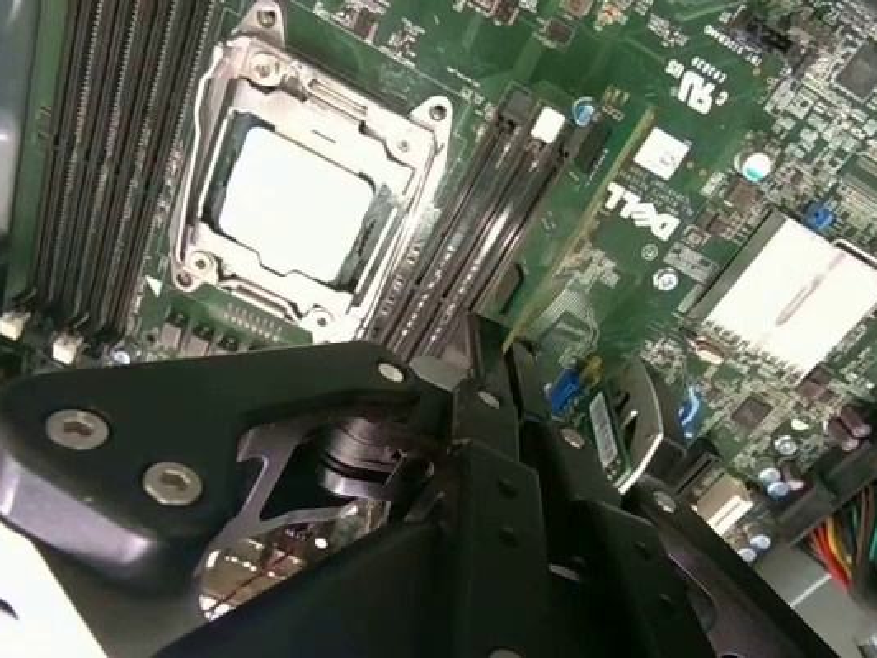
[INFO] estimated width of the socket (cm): 7.7
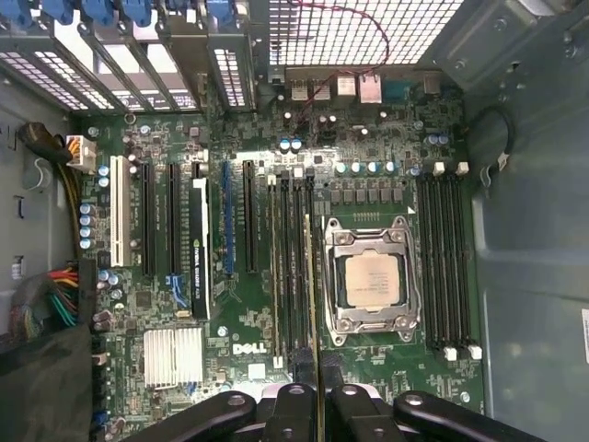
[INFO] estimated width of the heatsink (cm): 4.3
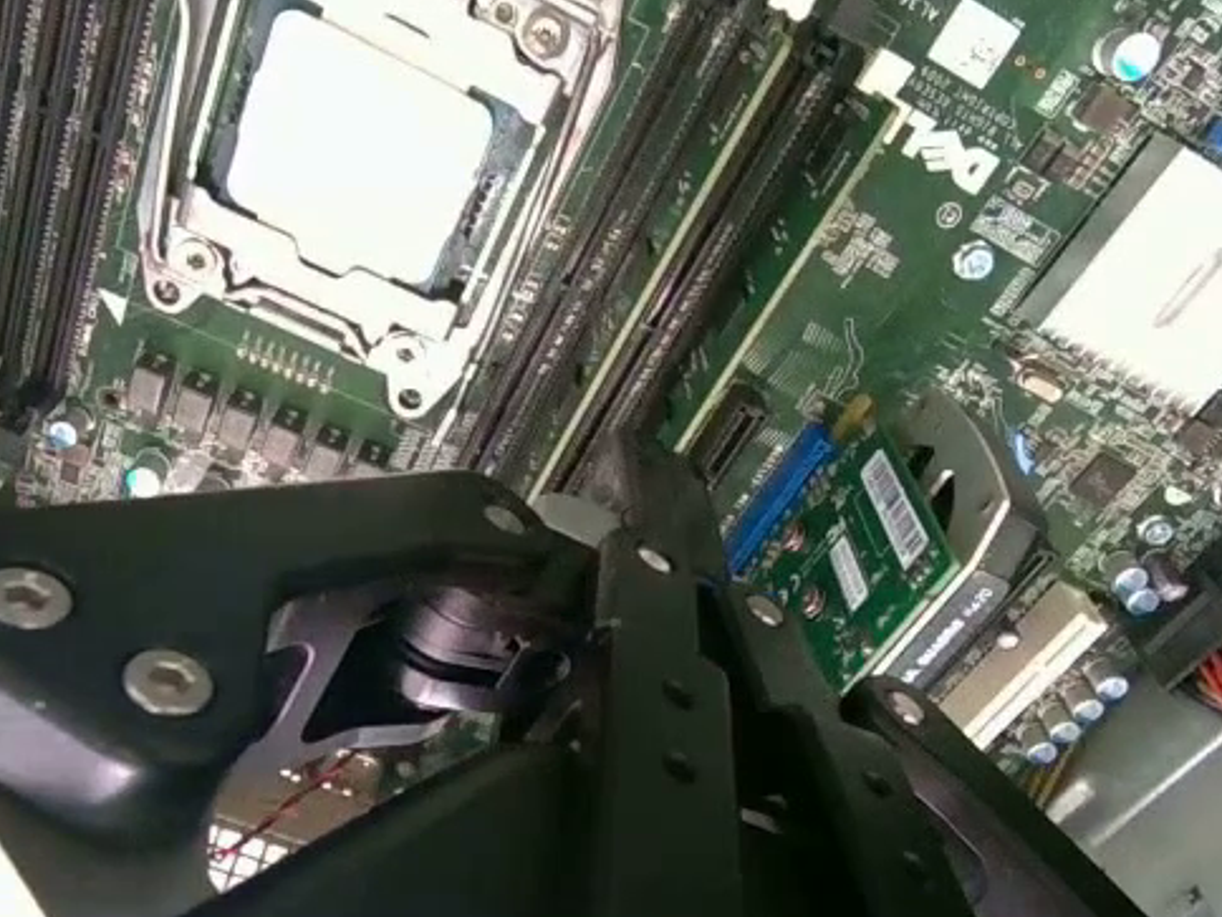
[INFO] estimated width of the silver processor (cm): 4.4
